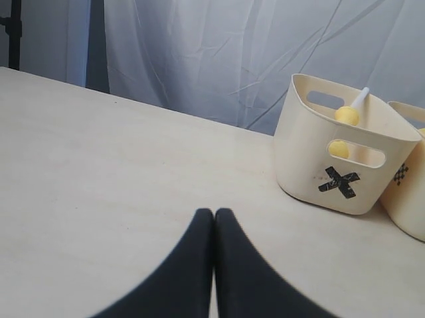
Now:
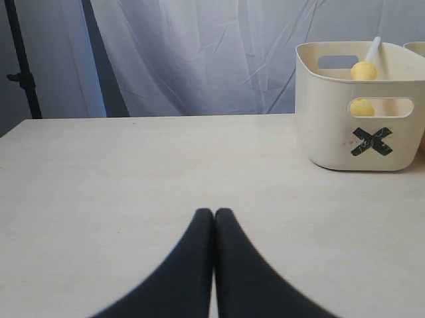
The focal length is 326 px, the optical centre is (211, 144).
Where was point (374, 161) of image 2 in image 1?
[336, 201]
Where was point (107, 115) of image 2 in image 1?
[85, 85]
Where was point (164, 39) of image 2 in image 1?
[167, 28]
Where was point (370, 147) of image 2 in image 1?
[337, 187]
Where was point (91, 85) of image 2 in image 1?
[78, 51]
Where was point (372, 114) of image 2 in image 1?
[346, 157]
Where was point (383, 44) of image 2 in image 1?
[370, 95]
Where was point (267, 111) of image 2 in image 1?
[247, 127]
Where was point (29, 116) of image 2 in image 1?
[6, 64]
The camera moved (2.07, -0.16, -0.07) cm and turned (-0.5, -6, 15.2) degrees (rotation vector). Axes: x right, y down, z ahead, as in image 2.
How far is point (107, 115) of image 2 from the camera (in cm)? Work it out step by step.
Match in image 1: (85, 85)
Lens distortion: small
With the camera's turn undone = (85, 85) rotated by (0.5, 6, -15.2) degrees = (111, 114)
Disparity in x = 111 - 107 = 4 px, too small to triangulate
Estimated depth ≈ 105.9 cm
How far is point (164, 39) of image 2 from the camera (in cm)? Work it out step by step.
Match in image 1: (167, 28)
Lens distortion: small
With the camera's turn undone = (167, 28) rotated by (0.5, 6, -15.2) degrees = (172, 37)
Disparity in x = 172 - 164 = 8 px, too small to triangulate
Estimated depth ≈ 83.0 cm
